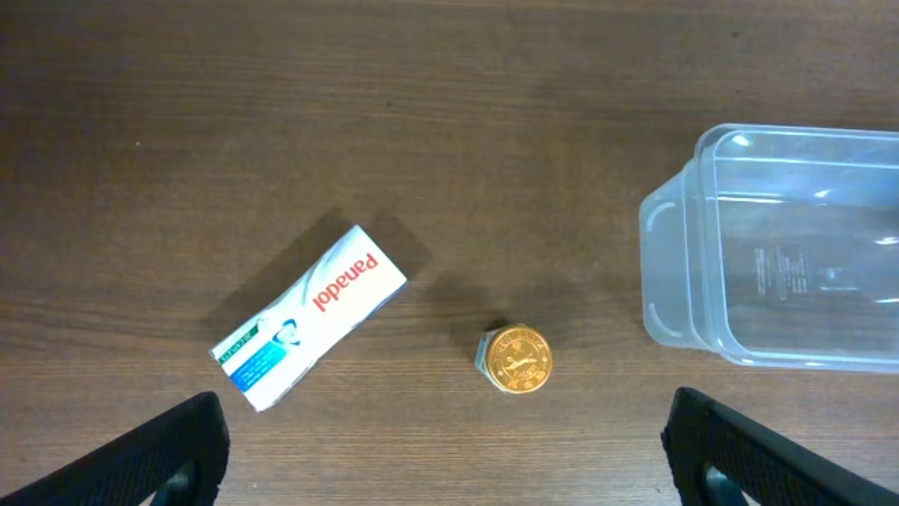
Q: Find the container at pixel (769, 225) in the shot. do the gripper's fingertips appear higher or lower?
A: lower
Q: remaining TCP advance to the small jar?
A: 0.143 m
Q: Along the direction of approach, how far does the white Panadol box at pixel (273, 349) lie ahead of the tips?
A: 0.153 m
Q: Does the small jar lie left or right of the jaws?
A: right
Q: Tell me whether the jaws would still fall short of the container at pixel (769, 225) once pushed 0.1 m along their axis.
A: yes
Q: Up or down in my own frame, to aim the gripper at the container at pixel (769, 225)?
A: down
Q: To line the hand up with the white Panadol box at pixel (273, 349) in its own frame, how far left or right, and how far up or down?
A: 0.109 m left, 0.102 m down
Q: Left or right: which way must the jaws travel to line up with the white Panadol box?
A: left
